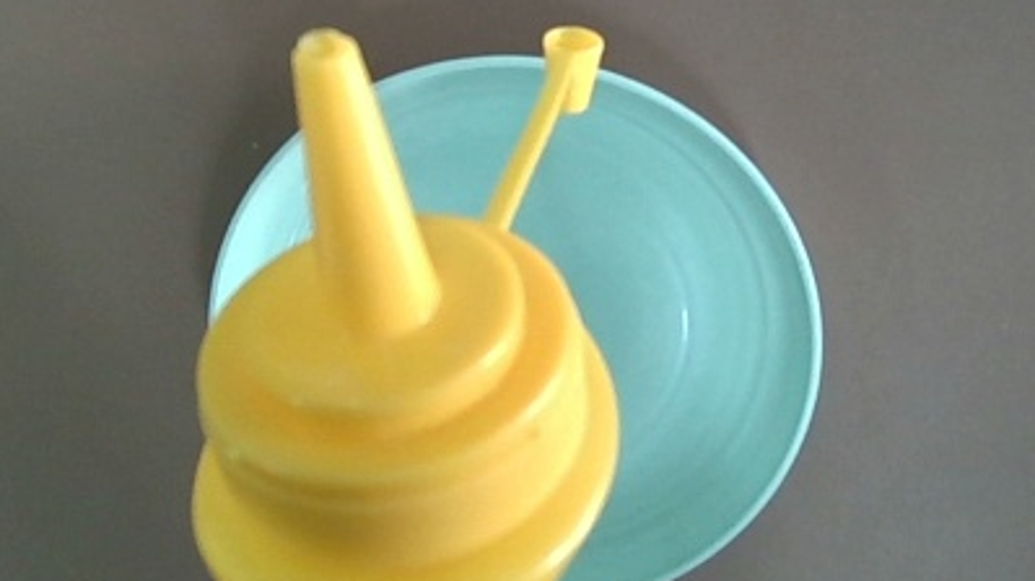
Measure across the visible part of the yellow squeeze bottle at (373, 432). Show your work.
Real span ~ 4.3 cm
Opposite edges: (198, 377), (604, 505)
Apparent span = sqrt((604 - 198)**2 + (505 - 377)**2) = 426 px
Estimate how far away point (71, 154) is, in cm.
34.2
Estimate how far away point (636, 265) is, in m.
0.338
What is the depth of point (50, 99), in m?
0.337
